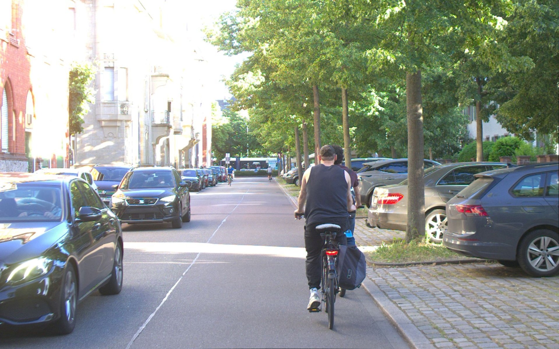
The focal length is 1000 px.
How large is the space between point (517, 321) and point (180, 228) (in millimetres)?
15793

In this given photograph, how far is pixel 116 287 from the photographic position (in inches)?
470

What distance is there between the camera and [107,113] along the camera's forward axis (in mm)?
58908

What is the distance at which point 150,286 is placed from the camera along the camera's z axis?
12773 mm

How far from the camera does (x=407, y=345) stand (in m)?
8.68

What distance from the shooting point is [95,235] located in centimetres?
1009

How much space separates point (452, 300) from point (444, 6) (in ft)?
17.4

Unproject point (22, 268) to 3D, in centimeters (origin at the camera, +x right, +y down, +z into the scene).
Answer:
(-222, 84, 867)

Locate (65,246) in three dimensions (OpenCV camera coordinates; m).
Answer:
(-1.93, 0.68, 9.10)

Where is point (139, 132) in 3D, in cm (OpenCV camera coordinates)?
(-848, -234, 6113)

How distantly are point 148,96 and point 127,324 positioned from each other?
2221 inches

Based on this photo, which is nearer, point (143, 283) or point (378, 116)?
point (143, 283)

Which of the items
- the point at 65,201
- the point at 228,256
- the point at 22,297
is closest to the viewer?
the point at 22,297

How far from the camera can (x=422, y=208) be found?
51.4 ft

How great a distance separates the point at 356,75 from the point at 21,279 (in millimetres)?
17988

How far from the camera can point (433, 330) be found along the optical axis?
30.0 feet

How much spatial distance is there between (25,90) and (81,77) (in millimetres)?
16022

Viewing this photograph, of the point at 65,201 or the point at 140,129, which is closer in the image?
the point at 65,201

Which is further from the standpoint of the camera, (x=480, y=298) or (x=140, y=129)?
(x=140, y=129)

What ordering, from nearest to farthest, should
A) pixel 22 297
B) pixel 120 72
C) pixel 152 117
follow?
1. pixel 22 297
2. pixel 120 72
3. pixel 152 117

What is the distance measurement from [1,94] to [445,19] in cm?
1886

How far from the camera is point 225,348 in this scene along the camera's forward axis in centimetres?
838

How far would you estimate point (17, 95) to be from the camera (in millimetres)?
31871
